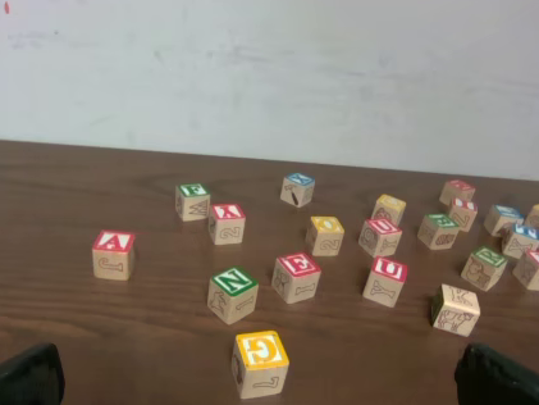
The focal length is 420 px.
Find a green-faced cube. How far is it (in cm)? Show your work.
Pixel: (232, 287)
Opposite edges: (214, 276), (250, 312)
Apparent size = √((250 - 214)² + (312 - 276)²) = 51 px
True size ≈ 4.3 cm
Depth = focal length × true size / apparent size = 420 × 4.3 / 51 = 35.4 cm
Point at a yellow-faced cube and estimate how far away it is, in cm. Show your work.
Pixel: (260, 362)
Opposite edges: (256, 332), (263, 394)
Apparent size = √((263 - 256)² + (394 - 332)²) = 62 px
True size ≈ 4.1 cm
Depth = focal length × true size / apparent size = 420 × 4.1 / 62 = 27.8 cm
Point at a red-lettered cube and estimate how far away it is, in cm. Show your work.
Pixel: (113, 250)
Opposite edges: (113, 231), (113, 278)
Apparent size = 278 - 231 = 47 px
True size ≈ 4.1 cm
Depth = focal length × true size / apparent size = 420 × 4.1 / 47 = 36.6 cm
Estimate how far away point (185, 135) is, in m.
0.596
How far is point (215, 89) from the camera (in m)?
0.567
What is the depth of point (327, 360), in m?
0.316
